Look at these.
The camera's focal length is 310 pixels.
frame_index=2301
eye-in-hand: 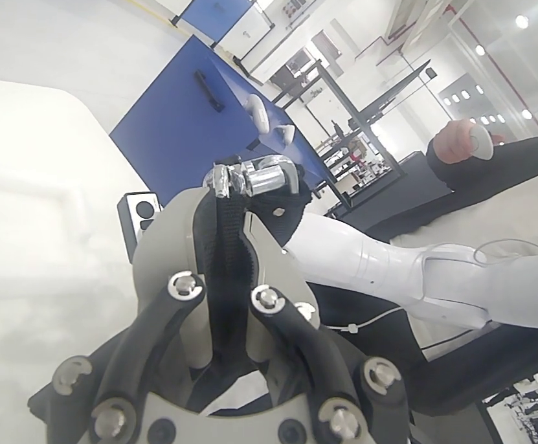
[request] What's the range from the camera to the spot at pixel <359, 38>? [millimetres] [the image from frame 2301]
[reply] Approx. 6423 mm
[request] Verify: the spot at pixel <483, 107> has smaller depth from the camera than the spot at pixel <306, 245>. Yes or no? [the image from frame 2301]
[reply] No
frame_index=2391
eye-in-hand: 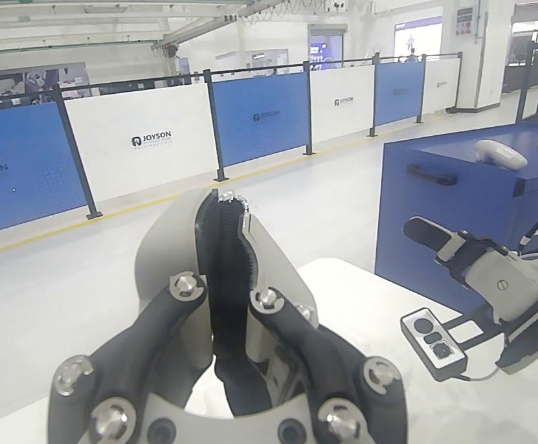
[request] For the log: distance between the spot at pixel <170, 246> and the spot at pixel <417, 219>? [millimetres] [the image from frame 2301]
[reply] Approx. 711 mm
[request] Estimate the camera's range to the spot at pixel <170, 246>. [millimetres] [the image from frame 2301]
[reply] Approx. 104 mm
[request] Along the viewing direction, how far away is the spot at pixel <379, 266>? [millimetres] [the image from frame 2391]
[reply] Approx. 1117 mm
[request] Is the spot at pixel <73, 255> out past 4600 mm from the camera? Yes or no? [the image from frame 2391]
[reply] No
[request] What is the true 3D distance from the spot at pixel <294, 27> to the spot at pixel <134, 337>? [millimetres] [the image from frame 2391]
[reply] Approx. 6881 mm
